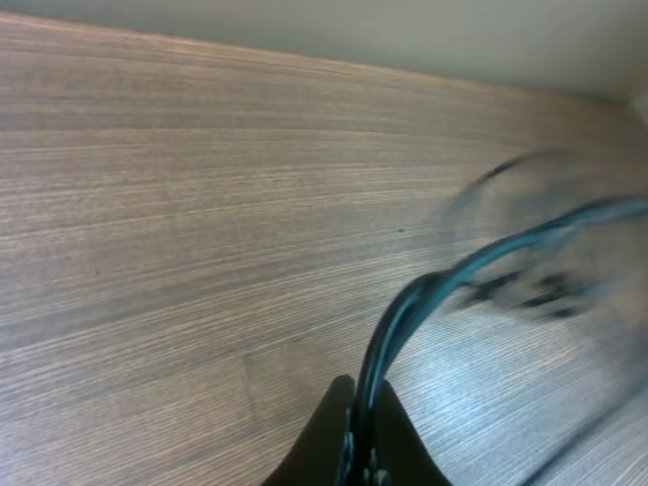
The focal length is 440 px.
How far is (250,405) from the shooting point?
0.947 feet

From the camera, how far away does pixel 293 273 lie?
0.344m

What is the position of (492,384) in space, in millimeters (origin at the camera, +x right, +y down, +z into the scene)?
(153, 128, 384)

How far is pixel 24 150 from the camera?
0.297 metres

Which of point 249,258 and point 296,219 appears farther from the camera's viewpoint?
point 296,219

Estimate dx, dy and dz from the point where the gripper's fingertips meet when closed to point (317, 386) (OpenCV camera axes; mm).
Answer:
(-12, 68, 218)

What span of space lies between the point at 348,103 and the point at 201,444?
0.342 meters

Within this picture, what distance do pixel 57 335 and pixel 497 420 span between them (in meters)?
0.336

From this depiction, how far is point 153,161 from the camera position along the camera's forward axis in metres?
0.332

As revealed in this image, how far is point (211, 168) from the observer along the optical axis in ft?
1.153

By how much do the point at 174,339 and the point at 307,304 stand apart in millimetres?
97

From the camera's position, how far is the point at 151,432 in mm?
260

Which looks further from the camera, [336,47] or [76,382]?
[336,47]

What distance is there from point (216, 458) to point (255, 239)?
152 mm

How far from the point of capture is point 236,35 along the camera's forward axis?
0.419 m

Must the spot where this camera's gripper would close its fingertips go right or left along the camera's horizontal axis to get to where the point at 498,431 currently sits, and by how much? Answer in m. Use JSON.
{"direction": "right", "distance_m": 0.143}

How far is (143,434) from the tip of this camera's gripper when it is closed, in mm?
210

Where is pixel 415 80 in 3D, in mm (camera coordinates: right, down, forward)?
(112, -200, 530)

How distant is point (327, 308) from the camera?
343 millimetres

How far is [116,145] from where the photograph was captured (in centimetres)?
32.5

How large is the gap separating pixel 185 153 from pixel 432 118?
0.985ft

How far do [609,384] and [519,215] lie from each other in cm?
21.5

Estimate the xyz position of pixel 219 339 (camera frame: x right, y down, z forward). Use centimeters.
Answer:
(-6.9, 6.4, 29.8)

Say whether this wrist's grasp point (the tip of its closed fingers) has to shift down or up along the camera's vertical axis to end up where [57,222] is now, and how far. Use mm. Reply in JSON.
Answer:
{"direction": "up", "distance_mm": 47}

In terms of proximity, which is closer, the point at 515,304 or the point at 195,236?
the point at 195,236

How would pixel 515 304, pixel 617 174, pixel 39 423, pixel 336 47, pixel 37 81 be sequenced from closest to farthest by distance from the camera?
pixel 39 423 → pixel 37 81 → pixel 515 304 → pixel 336 47 → pixel 617 174

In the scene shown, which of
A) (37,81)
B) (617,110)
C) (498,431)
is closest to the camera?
(37,81)
